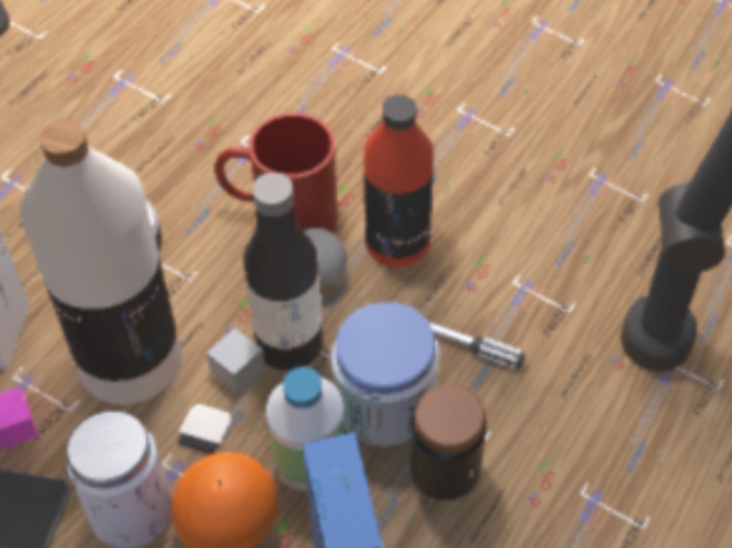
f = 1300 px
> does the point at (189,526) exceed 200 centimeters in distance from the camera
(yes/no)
no
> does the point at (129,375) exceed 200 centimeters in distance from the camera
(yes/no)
no
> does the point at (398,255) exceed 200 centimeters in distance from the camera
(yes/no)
no
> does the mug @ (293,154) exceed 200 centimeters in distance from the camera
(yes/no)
no
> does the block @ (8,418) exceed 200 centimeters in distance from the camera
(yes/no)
no
